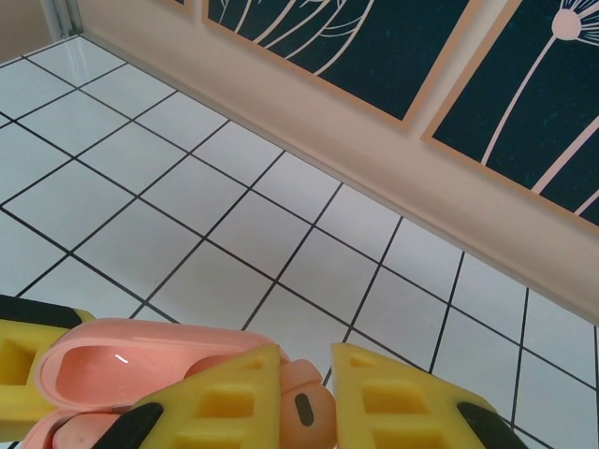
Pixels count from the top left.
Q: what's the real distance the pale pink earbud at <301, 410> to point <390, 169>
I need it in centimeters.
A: 49.0 cm
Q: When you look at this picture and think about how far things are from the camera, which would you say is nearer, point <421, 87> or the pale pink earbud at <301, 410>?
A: the pale pink earbud at <301, 410>
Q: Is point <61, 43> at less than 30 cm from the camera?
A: no
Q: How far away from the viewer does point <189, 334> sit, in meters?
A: 0.088 m
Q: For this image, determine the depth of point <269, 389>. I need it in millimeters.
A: 68 mm
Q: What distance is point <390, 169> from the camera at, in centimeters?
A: 53.4 cm
